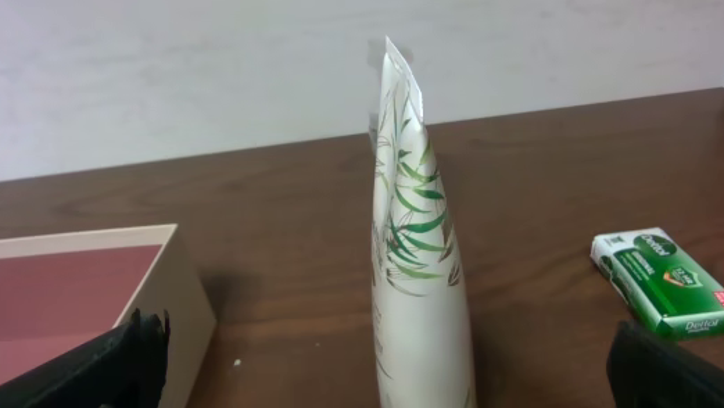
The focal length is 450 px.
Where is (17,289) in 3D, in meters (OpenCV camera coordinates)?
(-0.236, 0.058, 0.321)

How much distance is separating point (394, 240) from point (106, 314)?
0.263 metres

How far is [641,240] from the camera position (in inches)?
12.50

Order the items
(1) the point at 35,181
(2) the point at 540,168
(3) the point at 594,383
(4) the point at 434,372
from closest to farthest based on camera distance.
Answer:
1. (4) the point at 434,372
2. (3) the point at 594,383
3. (2) the point at 540,168
4. (1) the point at 35,181

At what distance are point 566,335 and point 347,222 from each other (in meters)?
0.218

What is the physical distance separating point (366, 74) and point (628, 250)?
1.199ft

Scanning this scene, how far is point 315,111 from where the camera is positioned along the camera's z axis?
1.912 ft

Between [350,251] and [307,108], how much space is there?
0.252 m

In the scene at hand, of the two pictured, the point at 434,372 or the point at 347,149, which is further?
the point at 347,149

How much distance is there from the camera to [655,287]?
0.281 meters

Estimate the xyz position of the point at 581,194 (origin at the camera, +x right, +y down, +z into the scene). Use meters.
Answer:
(0.213, -0.009, 0.424)

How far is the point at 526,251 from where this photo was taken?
1.206 ft

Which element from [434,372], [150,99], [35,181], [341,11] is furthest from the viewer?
[35,181]

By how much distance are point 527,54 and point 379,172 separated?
1.556 ft

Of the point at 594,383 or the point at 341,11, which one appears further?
the point at 341,11

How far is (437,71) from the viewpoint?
0.561m

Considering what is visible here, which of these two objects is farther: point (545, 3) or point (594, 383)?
point (545, 3)

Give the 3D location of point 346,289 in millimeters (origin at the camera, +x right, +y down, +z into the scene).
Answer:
(-12, 67, 360)

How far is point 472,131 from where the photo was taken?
57.6 cm

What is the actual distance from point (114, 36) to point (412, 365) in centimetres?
52.5

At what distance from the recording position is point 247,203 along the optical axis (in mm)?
491

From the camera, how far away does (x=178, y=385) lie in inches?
10.91

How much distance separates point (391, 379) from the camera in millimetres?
200
